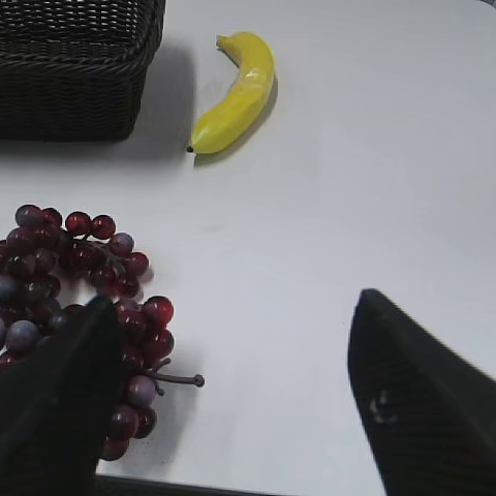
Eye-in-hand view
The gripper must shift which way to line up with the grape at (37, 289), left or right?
Going by the photo, left.
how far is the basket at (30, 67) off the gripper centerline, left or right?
14.2 cm to the left, roughly.
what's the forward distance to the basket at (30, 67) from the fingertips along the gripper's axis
Estimated 27.9 cm.
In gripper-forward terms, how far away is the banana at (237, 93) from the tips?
37.4 cm in the pointing direction.
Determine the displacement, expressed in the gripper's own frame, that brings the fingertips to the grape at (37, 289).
Shift 12.2 cm to the left, 9.2 cm down and 17.7 cm forward.
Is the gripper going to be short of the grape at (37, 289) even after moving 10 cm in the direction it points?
yes
